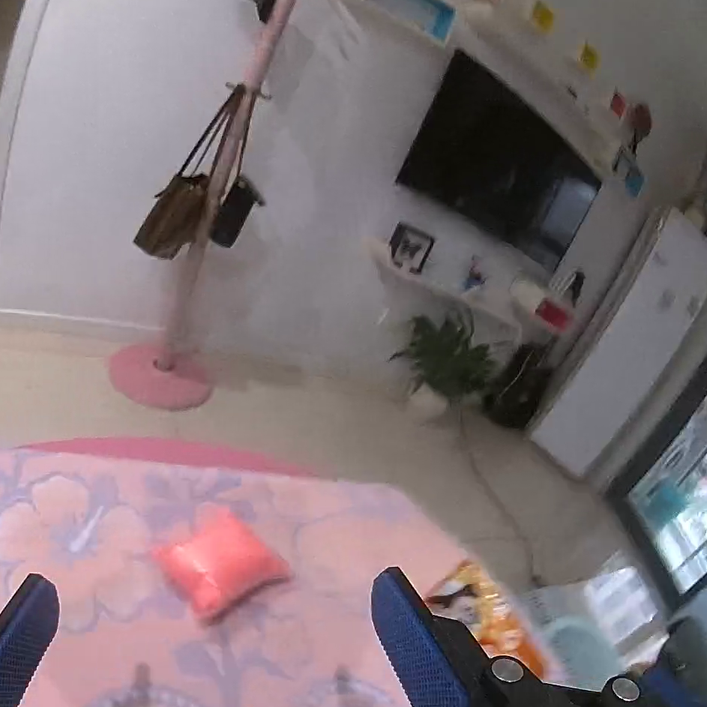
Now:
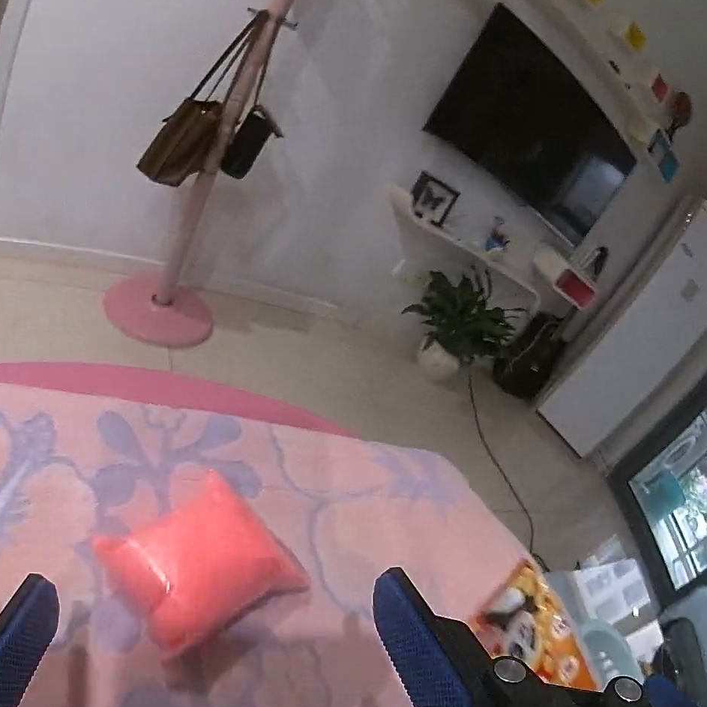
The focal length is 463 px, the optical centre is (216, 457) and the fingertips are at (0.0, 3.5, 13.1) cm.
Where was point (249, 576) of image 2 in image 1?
[253, 568]
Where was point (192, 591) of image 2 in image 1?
[215, 576]
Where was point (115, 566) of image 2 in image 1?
[166, 566]
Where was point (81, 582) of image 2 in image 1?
[143, 578]
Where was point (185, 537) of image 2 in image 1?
[209, 546]
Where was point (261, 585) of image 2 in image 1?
[261, 574]
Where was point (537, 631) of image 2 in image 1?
[479, 613]
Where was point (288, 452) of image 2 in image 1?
[276, 492]
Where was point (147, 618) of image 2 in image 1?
[190, 596]
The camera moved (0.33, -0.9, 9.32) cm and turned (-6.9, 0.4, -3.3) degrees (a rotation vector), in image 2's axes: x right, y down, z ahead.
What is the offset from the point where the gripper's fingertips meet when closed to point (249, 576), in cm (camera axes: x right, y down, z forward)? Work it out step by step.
Match in image 1: (253, 568)
Lens distortion: small
With the camera's turn undone = (253, 568) rotated by (6.9, -0.4, 3.3) degrees = (244, 512)
Shift in y = 512 - 576 = -64 px
Pixels from centre = 512 - 457 = 55 px
Depth = (focal length · move down - pixels from centre · move ahead) / shift = (463 · (-0.9) - 55 · 9.32) / (-64) = (-416.7 - 512.6) / (-64) = -929.3 / (-64) = 14.5 cm
Right of the camera = (x - centre x) · depth / focal length = (249 - 216) · 14.5 / 463 = 1.0 cm
Down from the camera = (y - centre y) · depth / focal length = (576 - 457) · 14.5 / 463 = 3.7 cm
Offset = (right, down, depth) - fingertips = (1.0, 3.7, 14.5) - (0.0, 3.5, 13.1) = (1.0, 0.2, 1.4) cm
Between the fingers? maybe
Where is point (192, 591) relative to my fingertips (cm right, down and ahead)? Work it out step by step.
Match in image 1: (215, 576)
Lens distortion: small
With the camera's turn undone = (215, 576) rotated by (6.9, -0.4, 3.3) degrees = (207, 518)
Shift in y = 518 - 591 = -73 px
Pixels from centre = 518 - 457 = 61 px
Depth = (focal length · move down - pixels from centre · move ahead) / shift = (463 · (-0.9) - 61 · 9.32) / (-73) = (-416.7 - 568.52) / (-73) = -985.22 / (-73) = 13.5 cm
Right of the camera = (x - centre x) · depth / focal length = (192 - 216) · 13.5 / 463 = -0.7 cm
Down from the camera = (y - centre y) · depth / focal length = (591 - 457) · 13.5 / 463 = 3.9 cm
Offset = (right, down, depth) - fingertips = (-0.7, 3.9, 13.5) - (0.0, 3.5, 13.1) = (-0.7, 0.4, 0.4) cm
Between the fingers? yes
